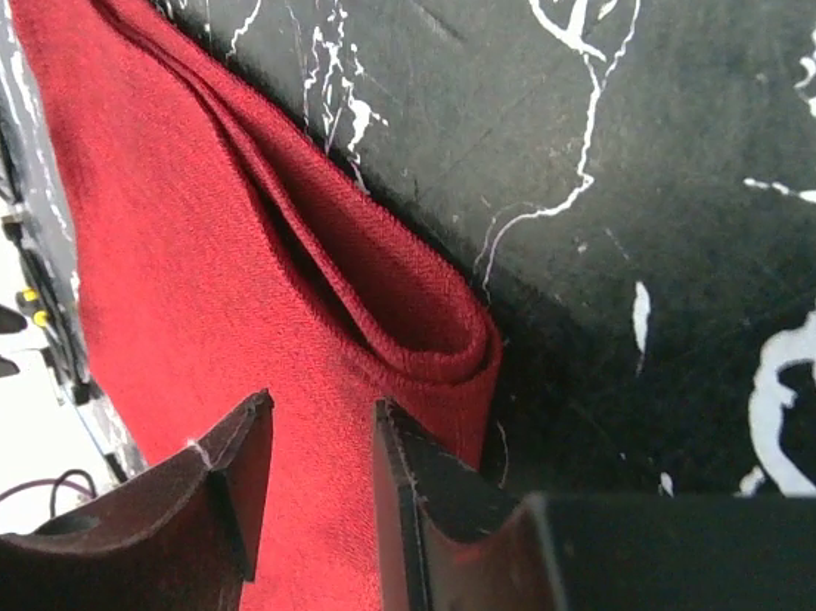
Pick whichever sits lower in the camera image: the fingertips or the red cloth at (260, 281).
the fingertips
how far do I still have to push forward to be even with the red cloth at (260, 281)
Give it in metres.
approx. 0.043 metres
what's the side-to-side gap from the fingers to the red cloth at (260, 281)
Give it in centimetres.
left by 1.7 centimetres
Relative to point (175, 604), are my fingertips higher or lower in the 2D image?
higher
